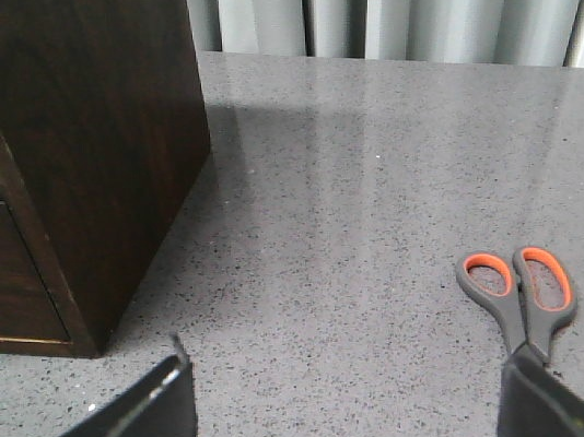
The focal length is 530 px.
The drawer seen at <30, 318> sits 26.0cm from the gripper's fingertips.
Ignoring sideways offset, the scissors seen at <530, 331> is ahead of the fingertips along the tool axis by 19.3cm.
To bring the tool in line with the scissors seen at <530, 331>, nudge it right.
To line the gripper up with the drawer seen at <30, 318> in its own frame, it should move 18.0cm to the left and 7.3cm down.
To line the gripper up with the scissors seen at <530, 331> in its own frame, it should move 11.2cm to the right and 9.5cm down.
